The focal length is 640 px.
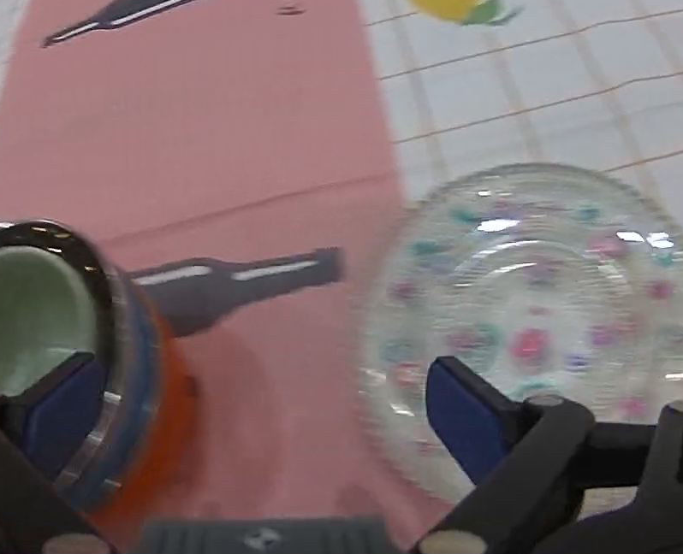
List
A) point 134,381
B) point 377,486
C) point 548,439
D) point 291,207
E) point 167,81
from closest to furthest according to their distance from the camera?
point 548,439 < point 134,381 < point 377,486 < point 291,207 < point 167,81

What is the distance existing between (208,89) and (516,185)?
20.4 centimetres

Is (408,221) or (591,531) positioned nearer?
(591,531)

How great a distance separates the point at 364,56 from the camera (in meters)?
0.360

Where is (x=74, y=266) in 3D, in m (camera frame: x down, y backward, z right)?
(-0.003, -0.224, -0.099)

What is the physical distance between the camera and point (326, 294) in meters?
0.298

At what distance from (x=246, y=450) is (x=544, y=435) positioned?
0.206 metres

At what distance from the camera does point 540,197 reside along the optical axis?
0.275 metres

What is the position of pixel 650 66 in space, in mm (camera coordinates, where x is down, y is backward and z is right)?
(-109, -308, 172)

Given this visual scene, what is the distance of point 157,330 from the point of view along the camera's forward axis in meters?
0.234

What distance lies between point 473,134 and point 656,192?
98 millimetres

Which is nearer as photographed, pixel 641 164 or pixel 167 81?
pixel 641 164

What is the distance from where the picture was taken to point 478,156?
12.32 inches

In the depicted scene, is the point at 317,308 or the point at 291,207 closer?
the point at 317,308

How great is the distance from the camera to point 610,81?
0.310 metres

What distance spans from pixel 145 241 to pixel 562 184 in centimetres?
21.7

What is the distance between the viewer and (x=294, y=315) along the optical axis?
0.977 feet

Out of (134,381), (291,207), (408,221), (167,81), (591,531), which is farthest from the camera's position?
(167,81)

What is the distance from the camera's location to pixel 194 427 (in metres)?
0.284

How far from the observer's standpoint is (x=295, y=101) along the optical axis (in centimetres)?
35.8

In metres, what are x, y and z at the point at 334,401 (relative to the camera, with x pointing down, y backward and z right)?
(0.054, -0.275, -0.003)

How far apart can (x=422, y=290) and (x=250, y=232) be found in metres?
0.101

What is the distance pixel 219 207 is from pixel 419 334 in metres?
0.138
